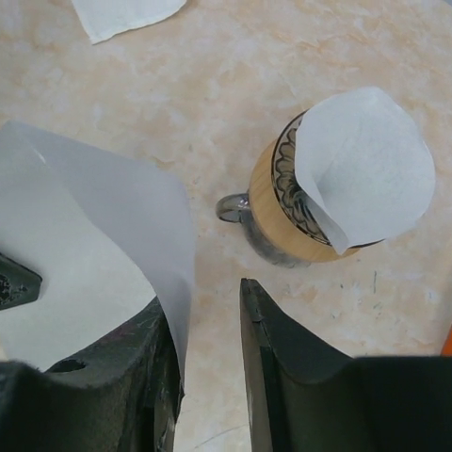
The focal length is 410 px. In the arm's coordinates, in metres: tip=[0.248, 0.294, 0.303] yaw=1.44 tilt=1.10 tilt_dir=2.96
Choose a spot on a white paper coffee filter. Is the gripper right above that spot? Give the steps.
White paper coffee filter: pixel (364, 171)
Going straight down, the gripper lands at: (191, 311)
Offset right in the image ≈ 0.131 m
Offset up in the image ≈ 0.105 m
Image right, in the arm's axes = (cos(yaw), sin(yaw)) = (cos(1.44), sin(1.44)) = (0.130, 0.991)
Image up, in the arm's axes = (-sin(yaw), cos(yaw)) = (-0.991, 0.130)
Move = offset right × image right + offset up × image up = 0.131 × (0.130, 0.991) + 0.105 × (-0.991, 0.130) = (-0.087, 0.143) m
New position = tip + move = (0.248, 0.294) + (-0.087, 0.143) = (0.161, 0.437) m
Distance to move = √((-0.087)² + 0.143²) = 0.167 m
Lined up (within 0.02 m)? 0.167 ≥ 0.02, so no
